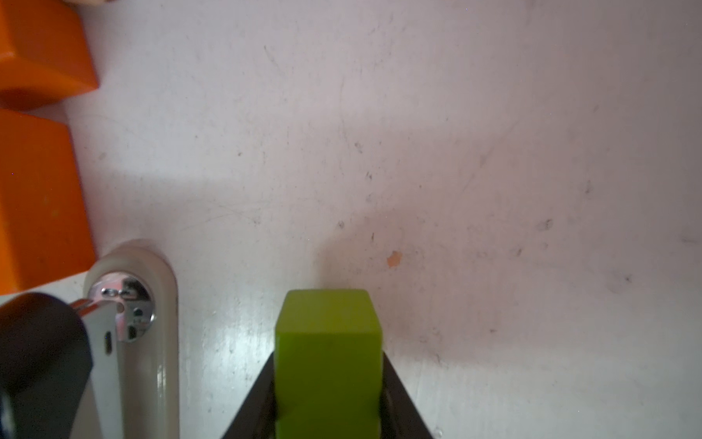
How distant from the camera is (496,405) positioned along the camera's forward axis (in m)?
0.124

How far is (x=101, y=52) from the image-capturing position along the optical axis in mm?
98

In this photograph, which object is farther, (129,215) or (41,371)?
(129,215)

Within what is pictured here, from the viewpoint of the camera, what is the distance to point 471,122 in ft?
0.361

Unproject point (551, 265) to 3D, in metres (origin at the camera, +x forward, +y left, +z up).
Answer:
(0.118, -0.085, -0.018)

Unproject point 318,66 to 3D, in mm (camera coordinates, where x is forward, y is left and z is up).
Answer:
(103, 14, 57)

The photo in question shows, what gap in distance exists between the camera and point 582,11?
108mm

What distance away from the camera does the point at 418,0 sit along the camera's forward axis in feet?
0.340

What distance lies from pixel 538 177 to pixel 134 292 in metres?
0.171

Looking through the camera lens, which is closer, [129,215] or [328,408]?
[328,408]

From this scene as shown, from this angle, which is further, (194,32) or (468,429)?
(468,429)

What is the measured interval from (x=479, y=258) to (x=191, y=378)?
0.453ft

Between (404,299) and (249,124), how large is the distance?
0.312ft

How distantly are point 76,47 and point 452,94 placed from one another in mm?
148

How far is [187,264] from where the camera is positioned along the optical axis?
0.109 meters

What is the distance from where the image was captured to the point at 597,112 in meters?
0.112

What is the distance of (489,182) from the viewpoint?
0.113 meters

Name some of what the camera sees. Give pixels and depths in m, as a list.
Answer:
- held lime block (328, 346): 0.074 m
